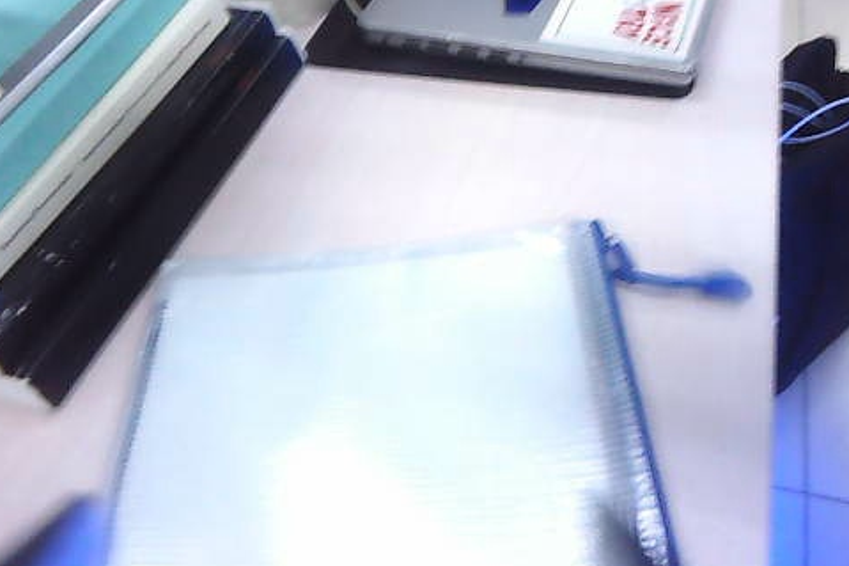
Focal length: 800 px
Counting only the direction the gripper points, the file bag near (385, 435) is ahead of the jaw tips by 20 centimetres.
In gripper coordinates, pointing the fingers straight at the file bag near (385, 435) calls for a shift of 1 centimetre left and 19 centimetres down.
